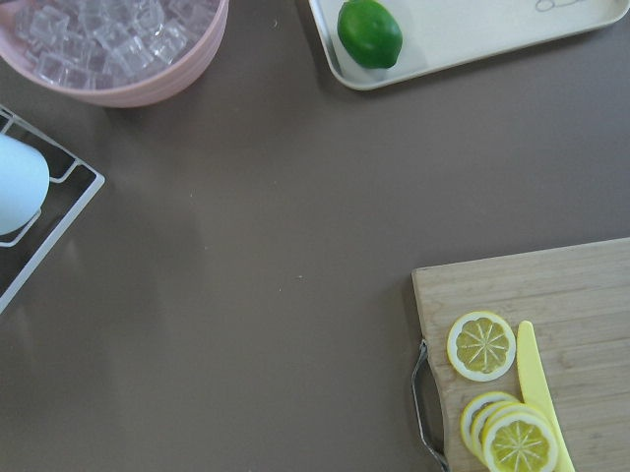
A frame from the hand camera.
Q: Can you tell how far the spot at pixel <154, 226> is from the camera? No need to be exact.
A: 41 centimetres.
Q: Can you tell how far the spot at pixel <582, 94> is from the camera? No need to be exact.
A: 41 centimetres.
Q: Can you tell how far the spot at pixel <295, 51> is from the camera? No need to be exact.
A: 43 centimetres.
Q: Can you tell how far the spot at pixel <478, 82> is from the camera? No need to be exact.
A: 42 centimetres.
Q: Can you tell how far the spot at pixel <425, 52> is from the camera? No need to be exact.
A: 41 centimetres.
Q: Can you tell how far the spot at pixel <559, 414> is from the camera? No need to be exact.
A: 35 centimetres.
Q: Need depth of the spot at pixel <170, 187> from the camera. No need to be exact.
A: 41 centimetres.
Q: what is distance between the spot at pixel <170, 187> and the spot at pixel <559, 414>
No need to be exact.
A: 37 centimetres.
